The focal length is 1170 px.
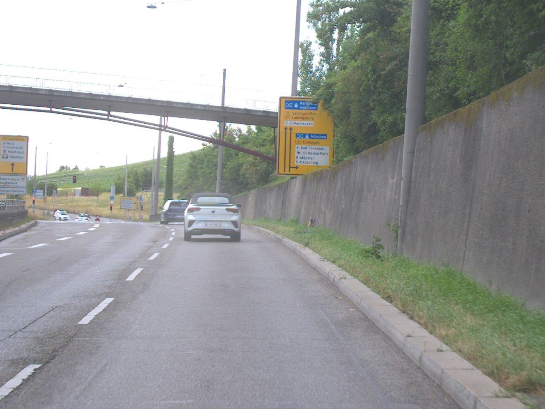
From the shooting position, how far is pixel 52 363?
33.6 feet

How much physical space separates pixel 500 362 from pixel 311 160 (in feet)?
150

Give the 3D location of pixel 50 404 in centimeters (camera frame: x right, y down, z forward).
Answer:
(-156, 140, 822)

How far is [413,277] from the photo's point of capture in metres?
16.3

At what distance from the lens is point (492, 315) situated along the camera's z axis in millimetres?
11994

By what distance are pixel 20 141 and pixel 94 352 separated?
166 feet

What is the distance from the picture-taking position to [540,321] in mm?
11119

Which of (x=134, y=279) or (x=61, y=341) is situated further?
(x=134, y=279)

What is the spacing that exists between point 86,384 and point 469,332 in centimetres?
353

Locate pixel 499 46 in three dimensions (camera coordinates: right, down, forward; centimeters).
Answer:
(416, -287, 2141)

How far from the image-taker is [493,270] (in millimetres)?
14516

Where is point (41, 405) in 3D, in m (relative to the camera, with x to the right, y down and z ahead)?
(-1.61, 1.39, 8.15)

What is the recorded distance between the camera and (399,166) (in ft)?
81.2

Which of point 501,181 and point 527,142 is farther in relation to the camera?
point 501,181

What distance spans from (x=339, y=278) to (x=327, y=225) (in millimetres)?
17133

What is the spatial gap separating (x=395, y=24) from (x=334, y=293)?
55.0ft

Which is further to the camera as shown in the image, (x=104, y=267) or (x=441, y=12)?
(x=441, y=12)

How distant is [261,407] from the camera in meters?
8.19

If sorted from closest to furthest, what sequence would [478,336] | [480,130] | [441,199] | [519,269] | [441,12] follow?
[478,336] < [519,269] < [480,130] < [441,199] < [441,12]

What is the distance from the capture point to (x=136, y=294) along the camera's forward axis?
55.0 feet

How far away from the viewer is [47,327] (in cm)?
1282

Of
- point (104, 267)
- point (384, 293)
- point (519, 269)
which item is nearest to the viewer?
point (519, 269)

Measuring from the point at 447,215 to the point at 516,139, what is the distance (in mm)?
4003
